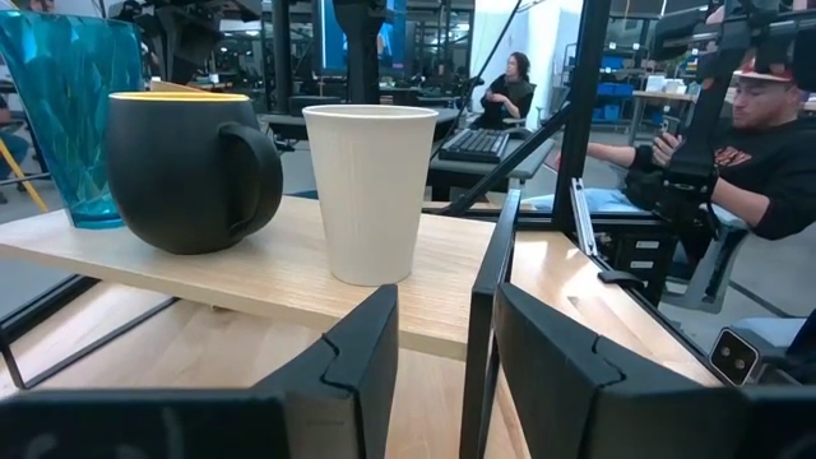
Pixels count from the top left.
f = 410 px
Would the right arm have the shorter reach to the dark mug seen at <194, 160>, if arms stood at the photo's left and right edges?
(a) no (b) yes
a
Loading items starting from the right side of the image, is the dark mug seen at <194, 160> loaded after or before the cup seen at <370, 139>?
(a) after (b) before
a
